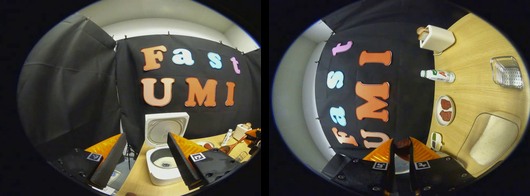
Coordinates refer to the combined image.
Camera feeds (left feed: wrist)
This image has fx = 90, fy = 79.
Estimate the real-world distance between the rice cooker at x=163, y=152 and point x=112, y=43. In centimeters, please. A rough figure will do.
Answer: 134 cm
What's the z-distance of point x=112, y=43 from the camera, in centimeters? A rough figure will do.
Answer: 89 cm
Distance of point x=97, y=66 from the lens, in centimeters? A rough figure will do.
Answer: 71 cm
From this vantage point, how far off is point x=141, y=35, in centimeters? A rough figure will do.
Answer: 87 cm
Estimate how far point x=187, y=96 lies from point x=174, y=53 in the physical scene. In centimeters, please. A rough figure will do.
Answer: 54 cm
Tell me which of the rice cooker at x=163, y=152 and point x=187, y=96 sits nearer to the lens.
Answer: the rice cooker at x=163, y=152
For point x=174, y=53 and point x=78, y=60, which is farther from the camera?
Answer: point x=174, y=53
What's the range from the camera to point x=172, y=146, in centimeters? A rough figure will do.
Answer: 10 cm
